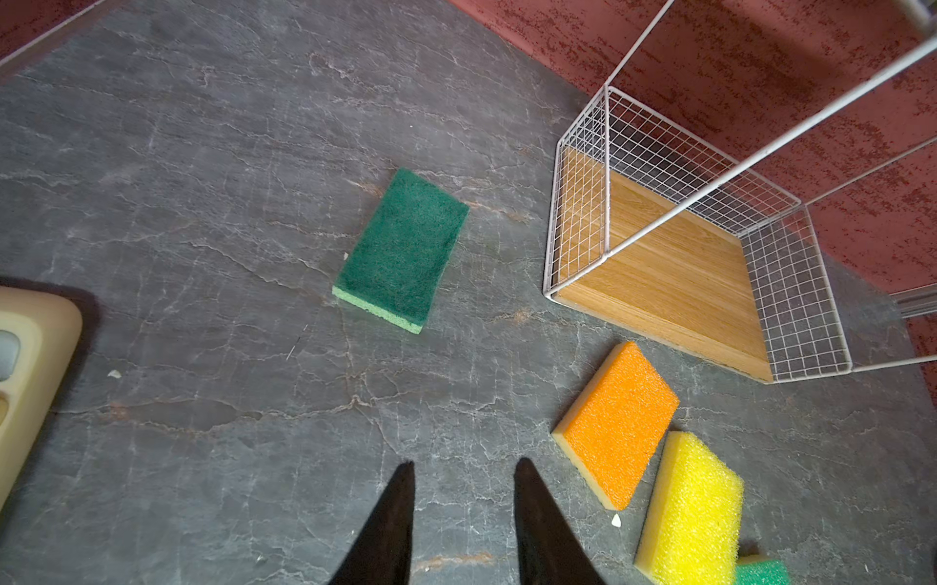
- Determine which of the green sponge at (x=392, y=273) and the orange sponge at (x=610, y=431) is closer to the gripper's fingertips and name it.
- the green sponge
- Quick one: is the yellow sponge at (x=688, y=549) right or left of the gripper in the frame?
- right
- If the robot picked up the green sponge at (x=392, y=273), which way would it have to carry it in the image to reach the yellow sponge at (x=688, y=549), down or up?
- down
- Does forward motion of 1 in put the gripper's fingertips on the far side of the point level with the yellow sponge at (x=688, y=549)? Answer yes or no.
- no
